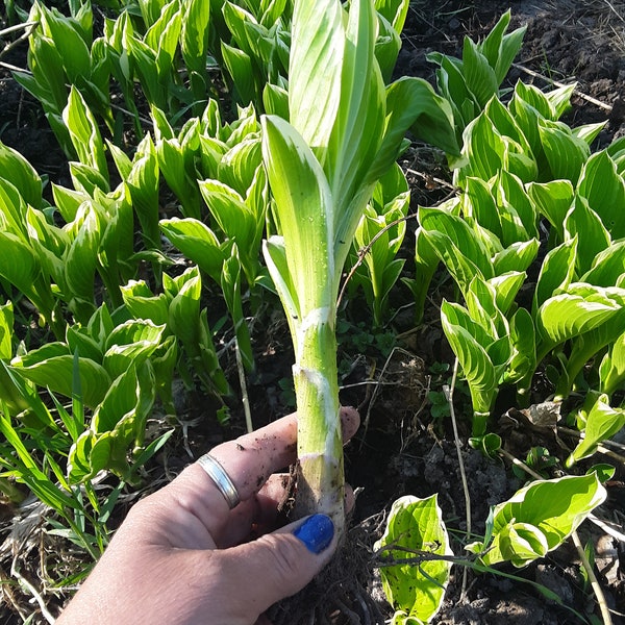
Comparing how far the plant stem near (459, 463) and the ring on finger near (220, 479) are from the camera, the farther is the plant stem.
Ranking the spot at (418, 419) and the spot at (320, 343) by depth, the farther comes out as the spot at (418, 419).
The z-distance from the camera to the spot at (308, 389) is 36 centimetres.
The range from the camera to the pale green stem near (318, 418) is 36 centimetres.
